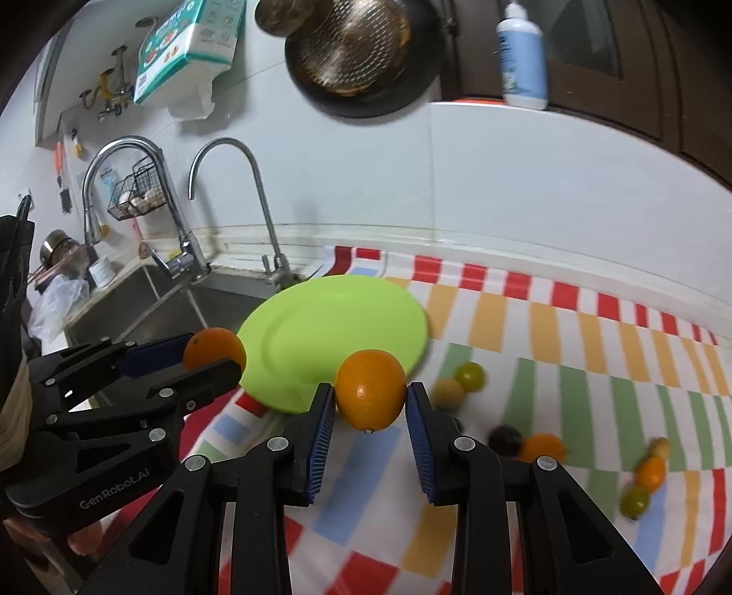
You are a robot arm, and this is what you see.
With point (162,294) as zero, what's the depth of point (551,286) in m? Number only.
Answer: -0.188
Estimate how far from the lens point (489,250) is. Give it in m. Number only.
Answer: 0.366
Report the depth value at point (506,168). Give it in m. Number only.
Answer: 0.291
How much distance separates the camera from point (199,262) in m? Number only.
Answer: 0.530
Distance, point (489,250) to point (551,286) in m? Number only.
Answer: 0.103
